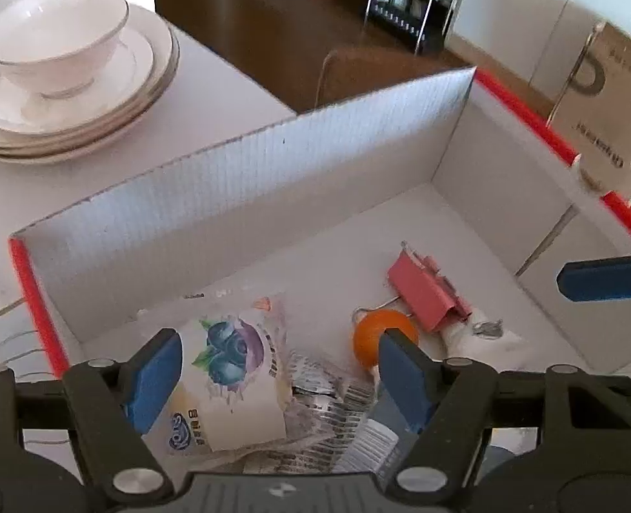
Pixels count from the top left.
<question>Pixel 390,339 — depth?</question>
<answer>132 mm</answer>
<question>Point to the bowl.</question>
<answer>57,42</answer>
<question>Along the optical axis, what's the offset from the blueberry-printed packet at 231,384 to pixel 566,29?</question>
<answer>1221 mm</answer>
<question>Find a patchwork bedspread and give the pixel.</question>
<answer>patchwork bedspread not found</answer>
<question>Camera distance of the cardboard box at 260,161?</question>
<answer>232 mm</answer>
